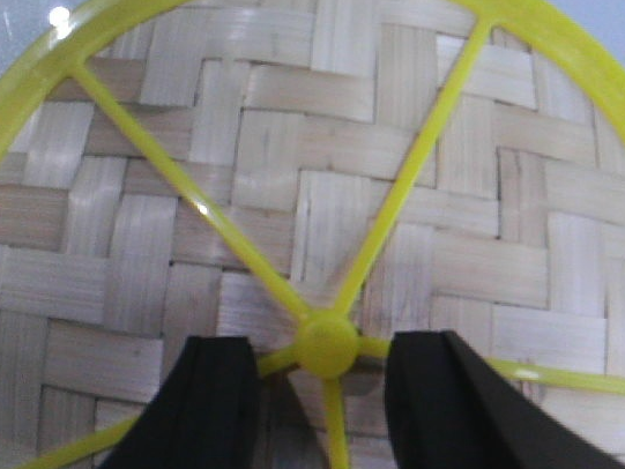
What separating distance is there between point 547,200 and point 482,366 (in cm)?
6.5

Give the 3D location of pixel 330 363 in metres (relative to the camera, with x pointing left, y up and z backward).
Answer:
(-0.004, -0.028, -0.124)

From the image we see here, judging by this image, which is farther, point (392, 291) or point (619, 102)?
point (619, 102)

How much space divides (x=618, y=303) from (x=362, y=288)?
6.7 centimetres

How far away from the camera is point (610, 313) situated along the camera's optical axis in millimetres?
144

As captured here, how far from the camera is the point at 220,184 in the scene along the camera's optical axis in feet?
0.45

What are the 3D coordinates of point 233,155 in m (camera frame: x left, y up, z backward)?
(0.019, 0.019, -0.139)

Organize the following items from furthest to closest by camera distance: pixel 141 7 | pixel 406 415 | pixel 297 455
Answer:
pixel 141 7 > pixel 297 455 > pixel 406 415

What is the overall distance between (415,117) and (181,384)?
86mm

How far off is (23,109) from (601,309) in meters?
0.16

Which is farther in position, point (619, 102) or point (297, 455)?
point (619, 102)

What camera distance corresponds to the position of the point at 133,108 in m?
0.14

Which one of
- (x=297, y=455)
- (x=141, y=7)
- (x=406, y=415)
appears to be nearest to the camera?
(x=406, y=415)

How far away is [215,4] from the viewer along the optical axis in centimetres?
15.1

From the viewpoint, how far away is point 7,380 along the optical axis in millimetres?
142

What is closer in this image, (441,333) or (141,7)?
(441,333)

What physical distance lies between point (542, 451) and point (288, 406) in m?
0.07

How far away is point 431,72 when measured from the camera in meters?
0.15

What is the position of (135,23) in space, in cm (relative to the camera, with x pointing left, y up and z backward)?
(4.7, 5.6, -15.1)

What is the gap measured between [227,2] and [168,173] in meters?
0.05

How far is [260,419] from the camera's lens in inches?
5.17

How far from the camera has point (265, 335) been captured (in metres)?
0.13

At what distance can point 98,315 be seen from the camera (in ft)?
0.45
